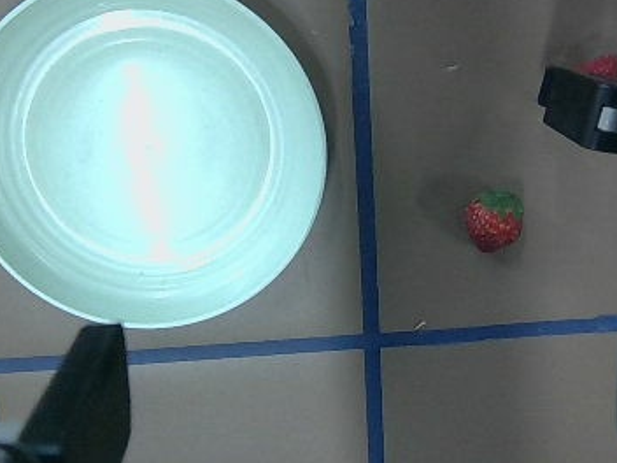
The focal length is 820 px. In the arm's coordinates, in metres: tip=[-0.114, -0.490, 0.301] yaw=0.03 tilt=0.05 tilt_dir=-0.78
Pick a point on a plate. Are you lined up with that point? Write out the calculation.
Plate: pixel (142, 142)
Spot straight below the gripper: (327, 77)
Offset right in the image ≈ -0.102 m
Offset up in the image ≈ -0.033 m
Image right, in the arm's axes = (cos(yaw), sin(yaw)) = (cos(0.03), sin(0.03)) = (1.000, 0.030)
Image up, in the arm's axes = (-sin(yaw), cos(yaw)) = (-0.030, 1.000)
Move = offset right · image right + offset up · image up = -0.102 · (1.000, 0.030) + (-0.033) · (-0.030, 1.000) = (-0.101, -0.036) m
New position = tip + move = (-0.114, -0.490) + (-0.101, -0.036) = (-0.215, -0.526) m
Distance to move = √((-0.101)² + (-0.036)²) = 0.107 m
Lined up (within 0.02 m)? 0.107 ≥ 0.02, so no
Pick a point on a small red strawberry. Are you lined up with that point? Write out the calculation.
Small red strawberry: pixel (493, 216)
Spot straight below the gripper: (327, 77)
Offset right in the image ≈ 0.090 m
Offset up in the image ≈ -0.076 m
Image right, in the arm's axes = (cos(yaw), sin(yaw)) = (cos(0.03), sin(0.03)) = (1.000, 0.030)
Image up, in the arm's axes = (-sin(yaw), cos(yaw)) = (-0.030, 1.000)
Move = offset right · image right + offset up · image up = 0.090 · (1.000, 0.030) + (-0.076) · (-0.030, 1.000) = (0.092, -0.073) m
New position = tip + move = (-0.114, -0.490) + (0.092, -0.073) = (-0.022, -0.563) m
Distance to move = √(0.092² + (-0.073)²) = 0.117 m
Lined up (within 0.02 m)? 0.117 ≥ 0.02, so no
